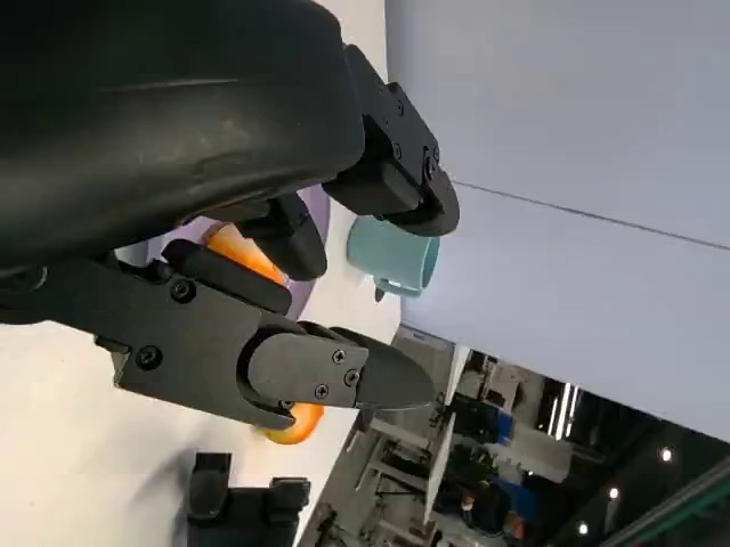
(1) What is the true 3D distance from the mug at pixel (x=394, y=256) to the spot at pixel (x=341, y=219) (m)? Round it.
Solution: I get 0.07 m.
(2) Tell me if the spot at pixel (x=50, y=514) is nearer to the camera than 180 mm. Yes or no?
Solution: no
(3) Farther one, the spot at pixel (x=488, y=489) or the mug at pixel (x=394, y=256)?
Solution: The spot at pixel (x=488, y=489) sits farther back.
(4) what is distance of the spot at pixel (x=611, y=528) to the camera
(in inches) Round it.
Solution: Roughly 172 in from the viewpoint.
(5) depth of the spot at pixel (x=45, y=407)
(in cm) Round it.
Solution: That's 22 cm.
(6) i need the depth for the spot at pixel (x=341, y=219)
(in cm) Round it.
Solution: 52 cm or so.
